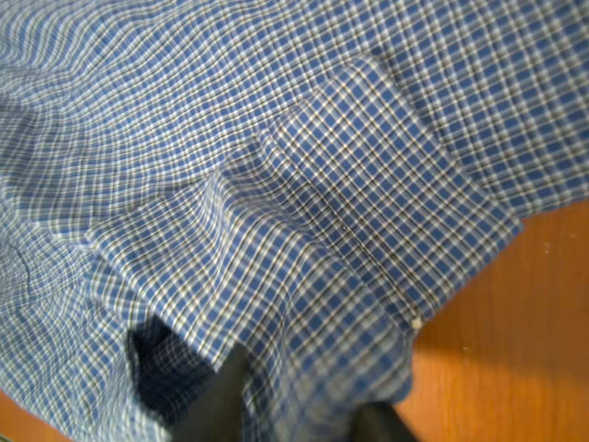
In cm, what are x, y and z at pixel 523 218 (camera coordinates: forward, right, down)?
(10.3, 9.7, -0.1)

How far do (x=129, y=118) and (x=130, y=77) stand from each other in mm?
23

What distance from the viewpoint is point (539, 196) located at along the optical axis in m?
0.10

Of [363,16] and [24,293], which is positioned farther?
[24,293]

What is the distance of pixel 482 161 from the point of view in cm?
10.5

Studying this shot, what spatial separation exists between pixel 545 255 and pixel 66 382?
29.2 cm

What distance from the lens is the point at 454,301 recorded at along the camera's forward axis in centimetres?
10.8

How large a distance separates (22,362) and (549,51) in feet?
1.20

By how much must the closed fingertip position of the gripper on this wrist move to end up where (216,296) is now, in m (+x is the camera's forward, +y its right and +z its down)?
(0.018, -0.035, -0.017)

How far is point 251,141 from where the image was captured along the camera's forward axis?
0.13m

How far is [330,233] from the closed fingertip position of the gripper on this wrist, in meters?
0.05

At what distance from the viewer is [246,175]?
0.12 meters

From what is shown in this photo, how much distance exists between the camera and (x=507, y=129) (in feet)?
0.33

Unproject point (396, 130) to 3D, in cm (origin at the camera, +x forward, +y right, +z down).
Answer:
(11.1, 4.6, -3.9)

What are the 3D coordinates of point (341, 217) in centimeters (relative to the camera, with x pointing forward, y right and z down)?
(11.7, 2.2, -0.2)

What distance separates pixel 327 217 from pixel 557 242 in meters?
0.09

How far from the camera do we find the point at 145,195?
151 millimetres

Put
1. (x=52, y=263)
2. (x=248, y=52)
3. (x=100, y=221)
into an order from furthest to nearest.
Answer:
(x=52, y=263) → (x=100, y=221) → (x=248, y=52)

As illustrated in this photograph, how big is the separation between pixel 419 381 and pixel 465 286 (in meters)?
0.05

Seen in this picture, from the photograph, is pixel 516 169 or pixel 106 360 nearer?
pixel 516 169

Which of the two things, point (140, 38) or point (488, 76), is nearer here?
point (488, 76)

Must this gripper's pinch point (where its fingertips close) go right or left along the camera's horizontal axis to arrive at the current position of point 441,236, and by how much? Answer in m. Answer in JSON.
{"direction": "right", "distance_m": 0.064}

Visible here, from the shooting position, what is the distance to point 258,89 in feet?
0.43

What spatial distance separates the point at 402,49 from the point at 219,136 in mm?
98

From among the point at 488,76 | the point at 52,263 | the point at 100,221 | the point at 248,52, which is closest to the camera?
the point at 488,76

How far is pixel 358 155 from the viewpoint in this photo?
116 mm

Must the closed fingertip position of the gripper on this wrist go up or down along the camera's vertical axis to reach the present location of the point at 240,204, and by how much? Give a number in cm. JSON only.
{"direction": "up", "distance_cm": 5.6}
